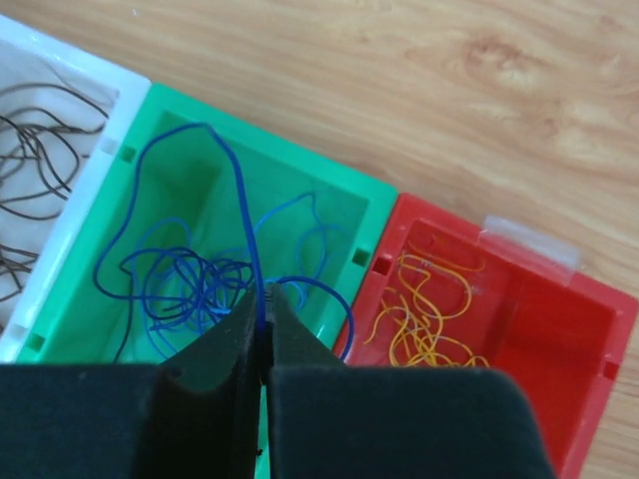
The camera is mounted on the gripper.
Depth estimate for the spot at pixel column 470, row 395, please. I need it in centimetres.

3.3 centimetres.

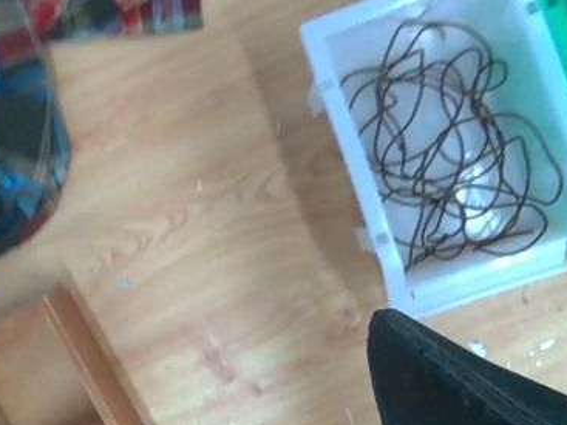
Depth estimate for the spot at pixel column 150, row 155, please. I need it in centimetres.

44.3 centimetres.

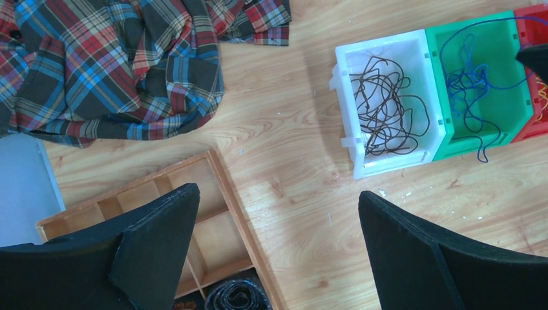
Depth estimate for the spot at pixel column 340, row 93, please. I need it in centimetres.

40.2 centimetres.

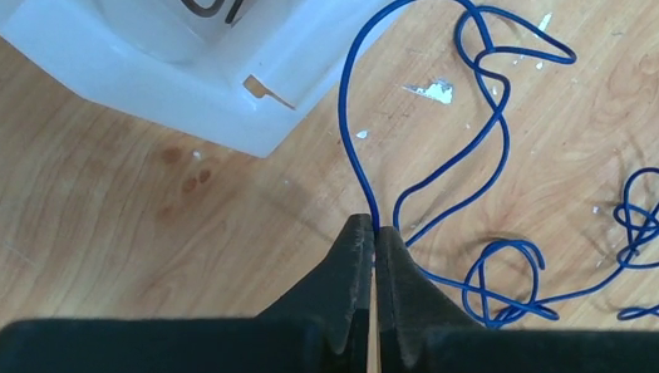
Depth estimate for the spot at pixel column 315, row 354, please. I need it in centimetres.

3.9 centimetres.

